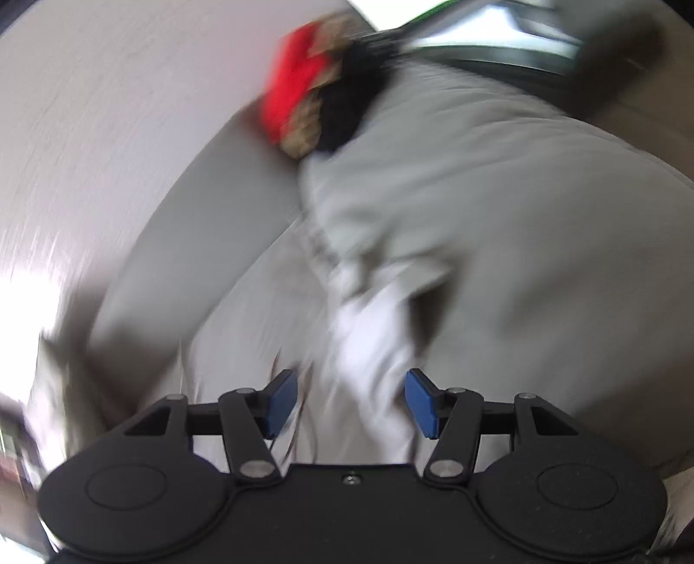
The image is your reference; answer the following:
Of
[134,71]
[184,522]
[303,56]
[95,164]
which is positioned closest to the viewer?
[184,522]

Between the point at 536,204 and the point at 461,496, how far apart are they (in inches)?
7.13

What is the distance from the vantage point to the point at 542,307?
0.149m

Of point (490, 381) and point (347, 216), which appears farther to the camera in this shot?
point (347, 216)

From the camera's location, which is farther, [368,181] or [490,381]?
[368,181]

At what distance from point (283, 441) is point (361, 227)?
0.806 feet

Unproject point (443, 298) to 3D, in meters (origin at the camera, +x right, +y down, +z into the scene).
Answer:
(0.059, -0.002, 0.212)

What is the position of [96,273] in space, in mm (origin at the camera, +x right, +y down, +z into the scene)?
(-779, -85, 740)

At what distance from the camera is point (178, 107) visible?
547 millimetres

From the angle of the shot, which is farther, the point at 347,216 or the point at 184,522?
the point at 347,216

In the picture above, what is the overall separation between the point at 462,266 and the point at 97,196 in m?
0.879

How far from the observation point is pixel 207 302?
2.262 feet

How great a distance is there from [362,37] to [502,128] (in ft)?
1.078

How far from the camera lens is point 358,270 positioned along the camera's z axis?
1.026 feet

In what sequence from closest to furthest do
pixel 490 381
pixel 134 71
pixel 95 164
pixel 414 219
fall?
pixel 490 381 < pixel 414 219 < pixel 134 71 < pixel 95 164

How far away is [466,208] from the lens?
0.708 ft

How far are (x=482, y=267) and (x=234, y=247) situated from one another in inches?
22.21

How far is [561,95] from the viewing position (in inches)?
12.32

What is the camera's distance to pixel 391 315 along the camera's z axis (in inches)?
9.42

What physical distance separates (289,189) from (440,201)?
42.0 cm

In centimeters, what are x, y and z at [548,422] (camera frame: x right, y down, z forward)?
(5.4, 3.4, 7.5)

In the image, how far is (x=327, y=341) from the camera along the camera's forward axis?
372mm

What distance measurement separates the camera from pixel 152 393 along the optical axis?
2.566 ft
